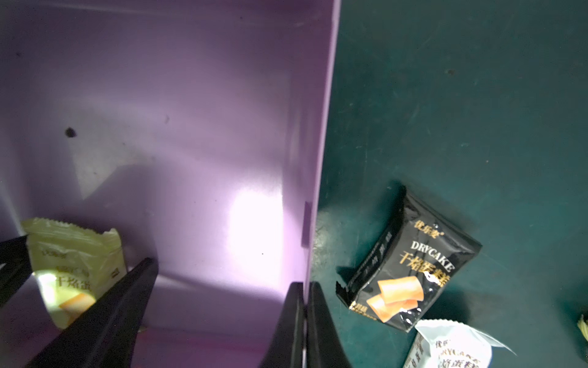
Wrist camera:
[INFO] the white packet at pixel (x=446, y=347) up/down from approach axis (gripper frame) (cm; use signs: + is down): 6.0
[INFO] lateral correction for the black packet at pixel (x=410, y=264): right
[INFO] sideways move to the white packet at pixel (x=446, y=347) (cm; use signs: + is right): 9.4
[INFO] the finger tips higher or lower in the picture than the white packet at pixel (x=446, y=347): higher
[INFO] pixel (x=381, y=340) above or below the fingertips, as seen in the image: below
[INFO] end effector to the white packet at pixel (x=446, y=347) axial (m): 0.012
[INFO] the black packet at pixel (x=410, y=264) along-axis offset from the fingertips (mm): 22
